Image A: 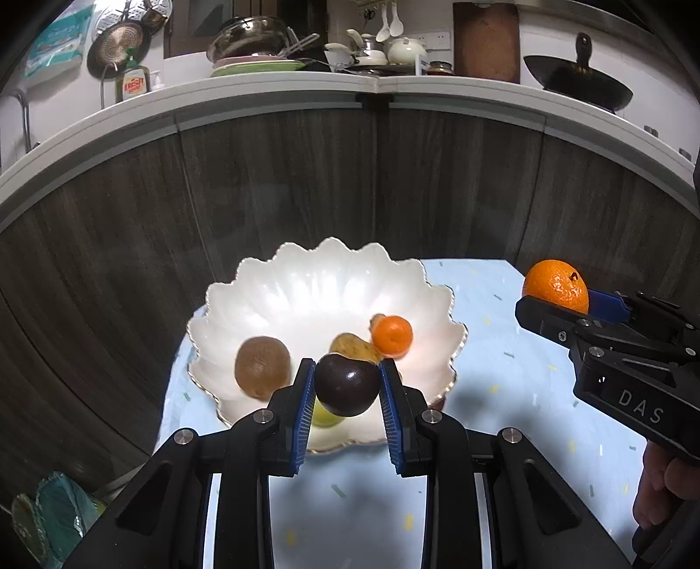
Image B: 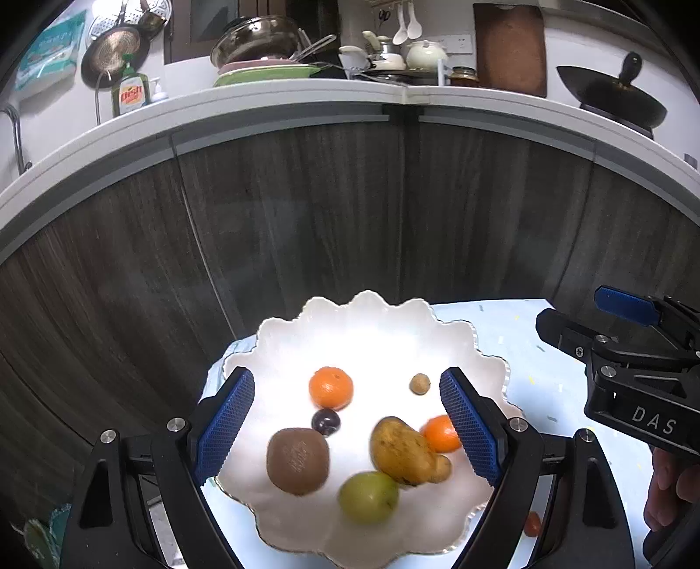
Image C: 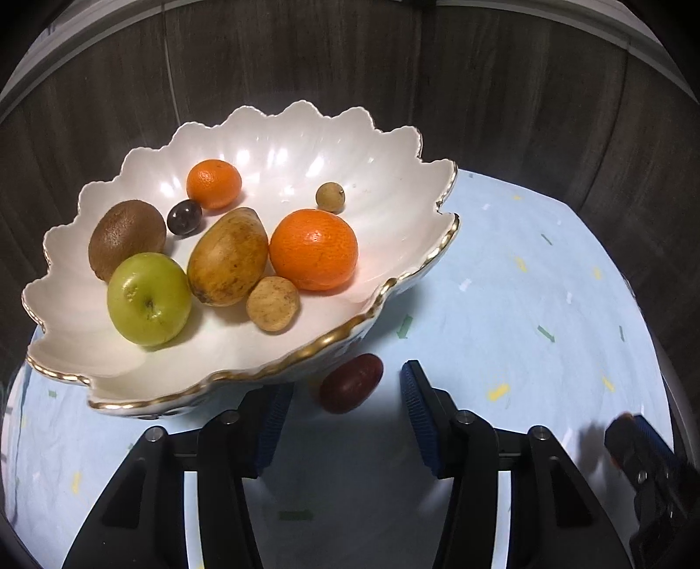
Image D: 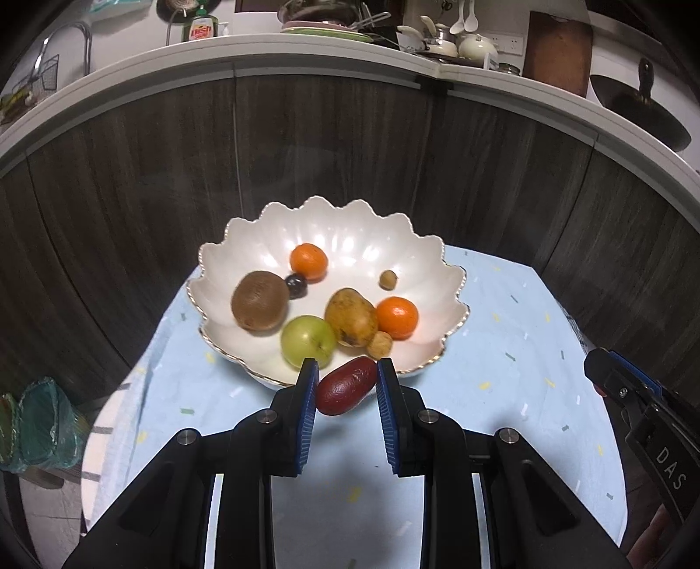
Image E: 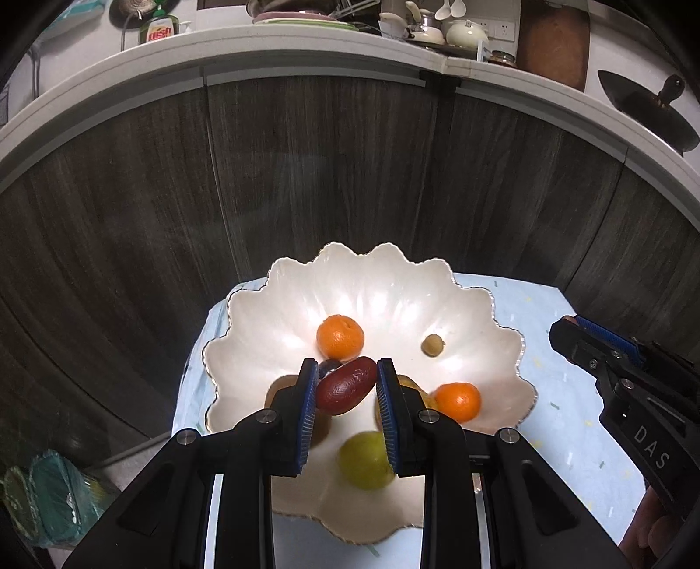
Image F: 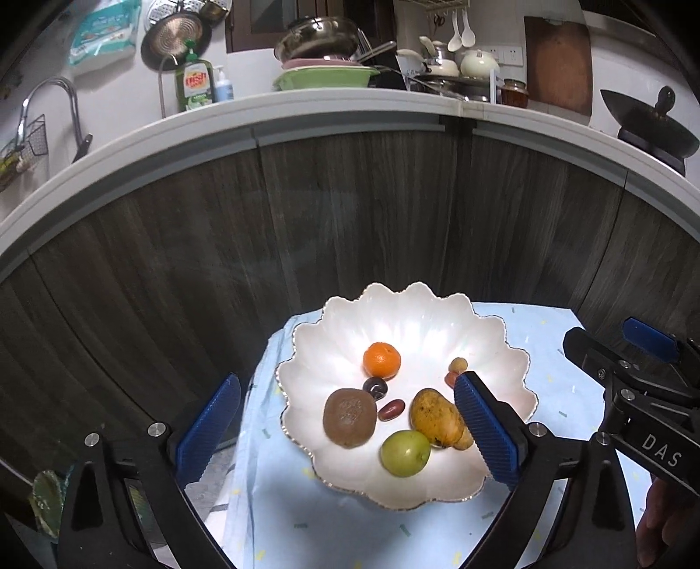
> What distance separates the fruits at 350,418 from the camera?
around 23.8 centimetres
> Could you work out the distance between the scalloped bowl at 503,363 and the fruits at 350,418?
around 19.8 centimetres
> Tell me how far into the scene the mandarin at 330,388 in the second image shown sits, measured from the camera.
around 25.1 centimetres
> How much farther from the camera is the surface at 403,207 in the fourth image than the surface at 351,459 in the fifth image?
50.6 centimetres
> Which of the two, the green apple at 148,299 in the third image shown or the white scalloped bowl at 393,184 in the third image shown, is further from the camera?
the white scalloped bowl
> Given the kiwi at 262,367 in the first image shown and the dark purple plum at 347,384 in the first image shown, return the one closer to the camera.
the dark purple plum
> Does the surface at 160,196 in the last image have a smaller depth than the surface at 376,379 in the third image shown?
no
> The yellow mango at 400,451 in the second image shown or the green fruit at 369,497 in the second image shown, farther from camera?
the yellow mango
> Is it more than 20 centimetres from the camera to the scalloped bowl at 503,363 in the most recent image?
yes
